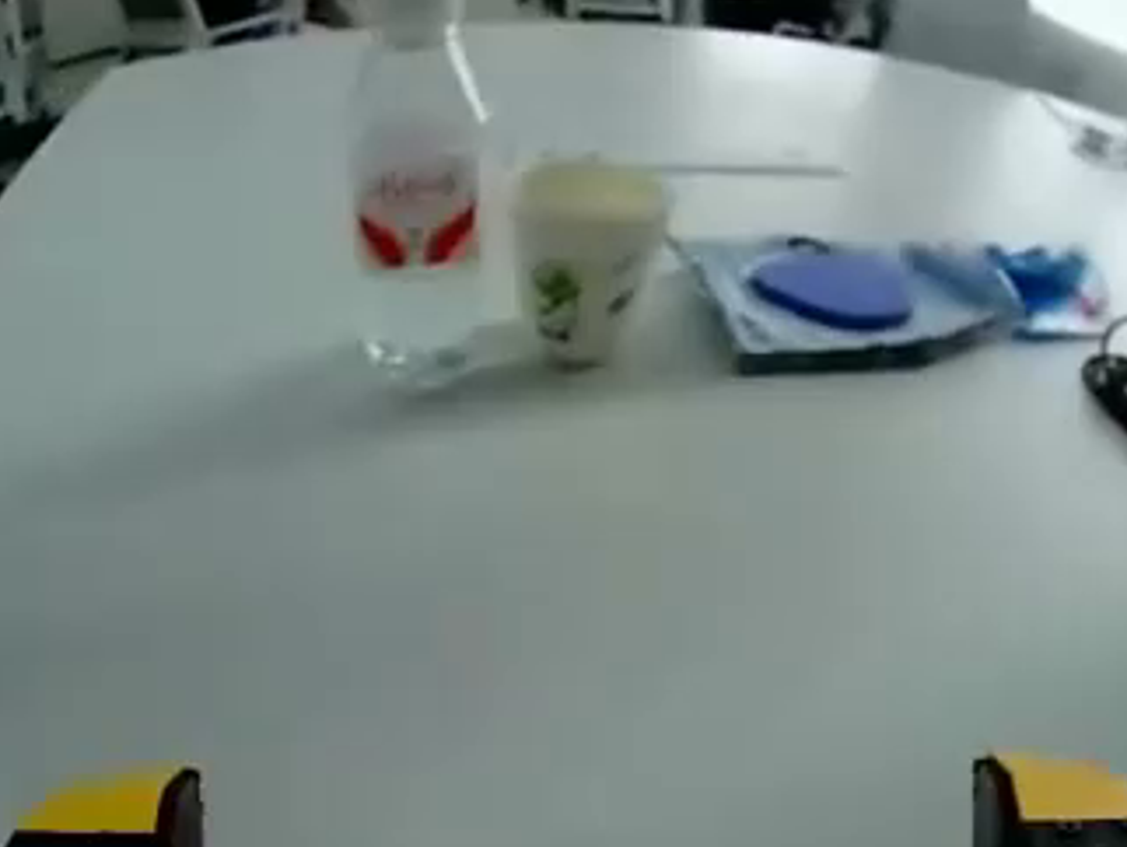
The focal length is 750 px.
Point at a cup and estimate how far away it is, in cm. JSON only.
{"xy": [589, 218], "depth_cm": 29.5}
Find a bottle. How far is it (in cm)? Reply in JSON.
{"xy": [418, 113], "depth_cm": 24.6}
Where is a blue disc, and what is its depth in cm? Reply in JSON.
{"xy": [838, 288], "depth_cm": 41.1}
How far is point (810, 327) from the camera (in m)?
0.39
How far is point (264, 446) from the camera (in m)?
0.30
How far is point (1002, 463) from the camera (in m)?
0.33
